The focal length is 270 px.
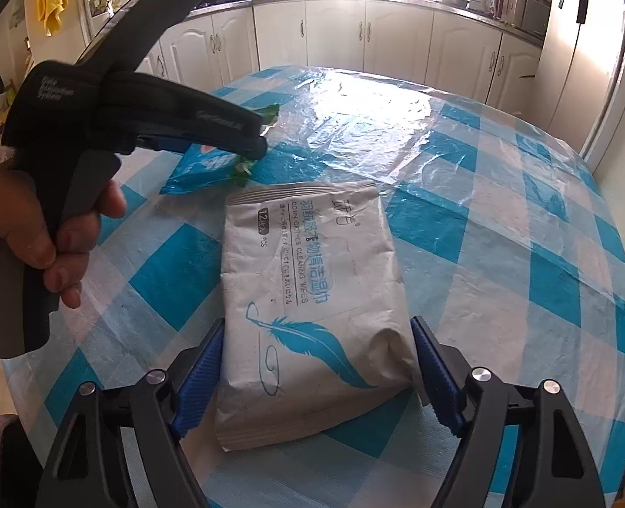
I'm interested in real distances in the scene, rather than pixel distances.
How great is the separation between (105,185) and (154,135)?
3.8cm

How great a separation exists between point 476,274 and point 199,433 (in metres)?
0.17

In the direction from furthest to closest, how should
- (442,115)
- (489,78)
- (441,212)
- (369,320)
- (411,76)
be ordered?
1. (411,76)
2. (489,78)
3. (442,115)
4. (441,212)
5. (369,320)

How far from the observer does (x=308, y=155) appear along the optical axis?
20.8 centimetres

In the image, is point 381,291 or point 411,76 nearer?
point 381,291

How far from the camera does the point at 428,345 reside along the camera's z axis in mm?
89

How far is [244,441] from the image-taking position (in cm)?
8.6

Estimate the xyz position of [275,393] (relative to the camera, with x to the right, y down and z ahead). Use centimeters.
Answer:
(-1.4, 5.0, 8.6)

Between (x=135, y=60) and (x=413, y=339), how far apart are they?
161 mm

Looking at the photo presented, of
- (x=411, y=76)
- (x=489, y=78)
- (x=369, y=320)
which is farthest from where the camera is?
(x=411, y=76)

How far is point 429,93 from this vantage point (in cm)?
31.4

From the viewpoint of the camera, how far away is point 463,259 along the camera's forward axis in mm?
142

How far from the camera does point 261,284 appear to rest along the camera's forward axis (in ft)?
0.39

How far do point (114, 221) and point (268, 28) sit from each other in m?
1.99

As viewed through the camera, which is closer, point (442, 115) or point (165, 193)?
point (165, 193)

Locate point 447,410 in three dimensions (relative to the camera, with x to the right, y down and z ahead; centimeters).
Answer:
(4.2, 4.9, 6.6)

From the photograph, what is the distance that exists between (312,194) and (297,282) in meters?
0.06

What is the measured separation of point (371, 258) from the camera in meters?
0.12

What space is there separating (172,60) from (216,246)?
1558 mm

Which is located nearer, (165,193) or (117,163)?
(117,163)

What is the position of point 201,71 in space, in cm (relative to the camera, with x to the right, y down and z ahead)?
(-69.4, -110.9, 125.5)

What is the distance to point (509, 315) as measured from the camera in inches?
4.65

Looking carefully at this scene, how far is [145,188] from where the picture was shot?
0.19 m
